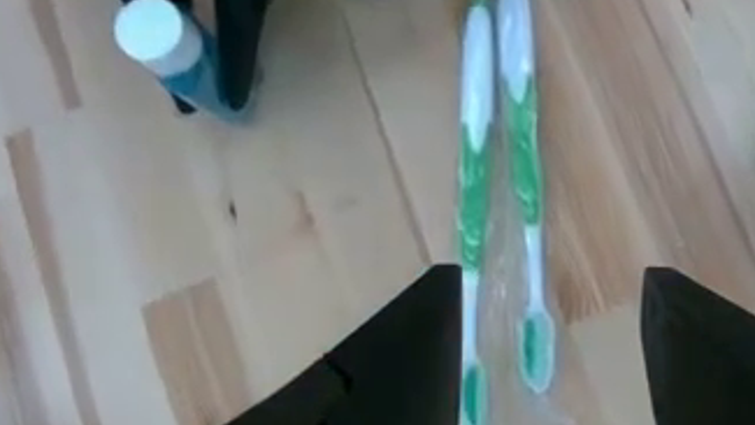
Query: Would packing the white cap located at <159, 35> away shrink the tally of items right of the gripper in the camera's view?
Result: No
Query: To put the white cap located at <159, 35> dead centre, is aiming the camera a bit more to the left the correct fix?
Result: Yes
